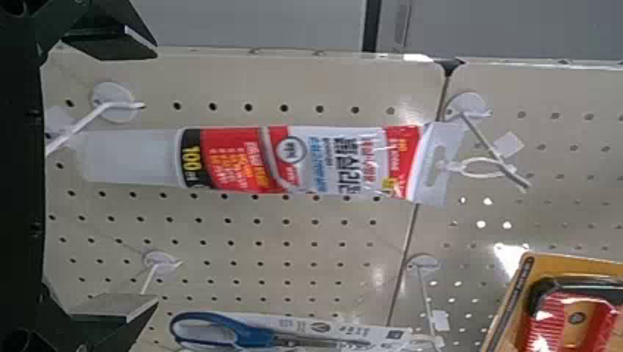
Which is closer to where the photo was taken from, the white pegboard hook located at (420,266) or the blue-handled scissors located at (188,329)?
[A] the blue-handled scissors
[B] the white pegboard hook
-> [A] the blue-handled scissors
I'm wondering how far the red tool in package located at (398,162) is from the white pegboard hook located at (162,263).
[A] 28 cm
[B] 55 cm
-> [A] 28 cm
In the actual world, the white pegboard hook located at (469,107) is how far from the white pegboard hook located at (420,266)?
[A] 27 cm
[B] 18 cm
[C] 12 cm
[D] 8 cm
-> [B] 18 cm
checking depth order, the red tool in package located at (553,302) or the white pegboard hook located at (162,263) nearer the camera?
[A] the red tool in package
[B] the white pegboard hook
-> [A] the red tool in package
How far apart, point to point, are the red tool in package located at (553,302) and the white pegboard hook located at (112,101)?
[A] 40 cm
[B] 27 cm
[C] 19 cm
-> [A] 40 cm
